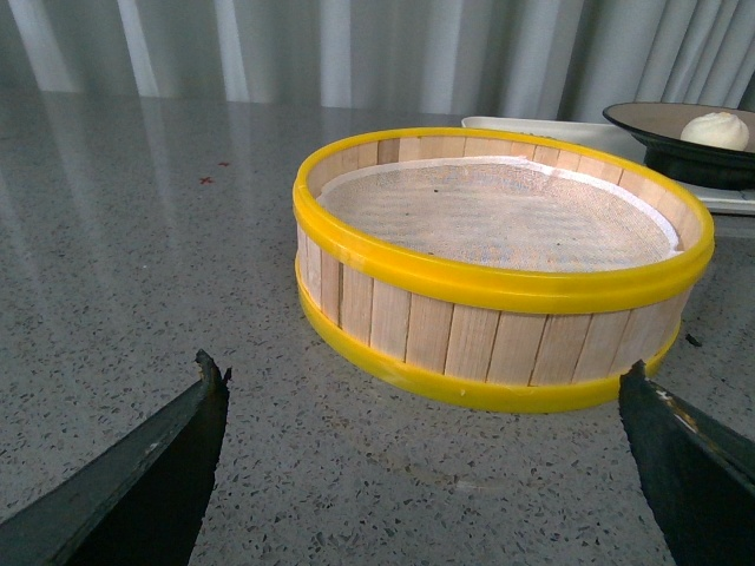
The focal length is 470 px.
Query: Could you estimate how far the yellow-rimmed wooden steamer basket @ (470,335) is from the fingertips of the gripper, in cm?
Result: 8.7
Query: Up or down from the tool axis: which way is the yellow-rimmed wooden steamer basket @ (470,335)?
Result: down
